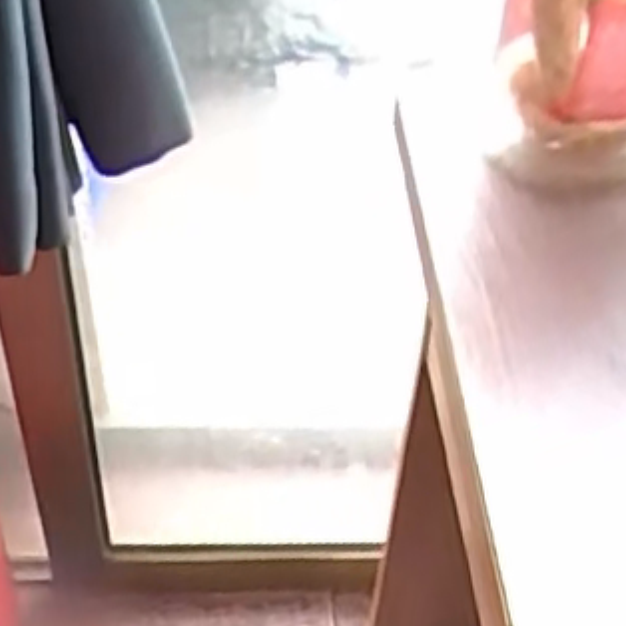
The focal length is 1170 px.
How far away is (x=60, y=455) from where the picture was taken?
1.129 metres

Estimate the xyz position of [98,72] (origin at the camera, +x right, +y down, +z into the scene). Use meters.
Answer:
(-0.129, -0.143, 0.717)

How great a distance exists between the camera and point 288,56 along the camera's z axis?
6.709ft

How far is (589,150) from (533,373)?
0.472 ft

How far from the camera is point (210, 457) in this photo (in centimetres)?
137.2

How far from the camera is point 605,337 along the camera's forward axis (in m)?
0.550

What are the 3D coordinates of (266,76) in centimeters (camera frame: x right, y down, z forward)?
(-8.2, -40.0, 206.3)

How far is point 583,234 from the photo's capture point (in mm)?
609

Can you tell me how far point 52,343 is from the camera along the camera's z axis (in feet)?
3.054

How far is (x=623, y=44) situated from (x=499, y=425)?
189 mm

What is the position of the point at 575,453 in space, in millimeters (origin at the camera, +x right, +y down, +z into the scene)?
(110, 60, 496)

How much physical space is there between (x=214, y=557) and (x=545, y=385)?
33.48 inches

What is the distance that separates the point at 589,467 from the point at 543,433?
0.024 metres

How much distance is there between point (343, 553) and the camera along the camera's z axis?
1321 millimetres

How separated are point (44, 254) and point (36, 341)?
0.521 feet

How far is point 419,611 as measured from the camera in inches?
36.87

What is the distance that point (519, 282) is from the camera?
0.581 metres
